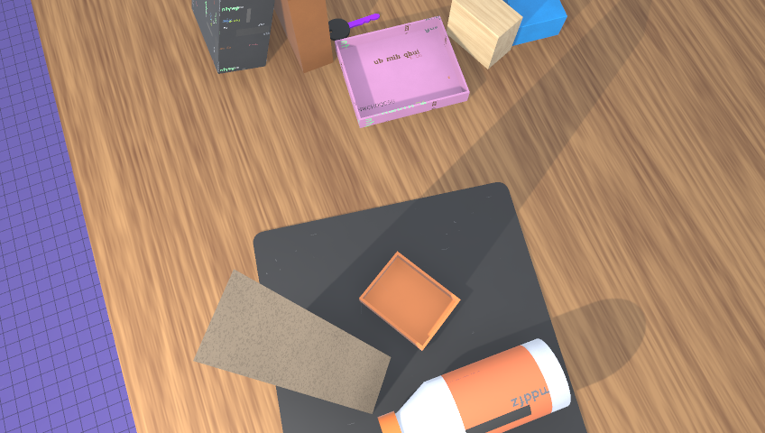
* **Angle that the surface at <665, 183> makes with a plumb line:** 90°
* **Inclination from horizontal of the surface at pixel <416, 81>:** 0°
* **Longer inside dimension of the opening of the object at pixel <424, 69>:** 10.5 centimetres
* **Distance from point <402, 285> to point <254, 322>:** 19.6 centimetres
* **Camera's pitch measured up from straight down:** 19°
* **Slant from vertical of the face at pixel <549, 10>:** 90°
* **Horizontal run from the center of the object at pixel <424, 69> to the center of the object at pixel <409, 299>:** 22.4 centimetres
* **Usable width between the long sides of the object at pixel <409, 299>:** 4.8 centimetres
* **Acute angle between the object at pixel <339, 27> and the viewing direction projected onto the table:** 57°
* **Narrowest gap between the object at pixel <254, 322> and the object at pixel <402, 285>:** 2.0 centimetres
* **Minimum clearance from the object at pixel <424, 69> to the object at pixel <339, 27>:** 1.0 centimetres
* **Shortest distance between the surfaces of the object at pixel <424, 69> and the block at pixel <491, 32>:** 0.4 centimetres
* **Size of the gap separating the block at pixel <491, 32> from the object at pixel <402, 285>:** 21.1 centimetres
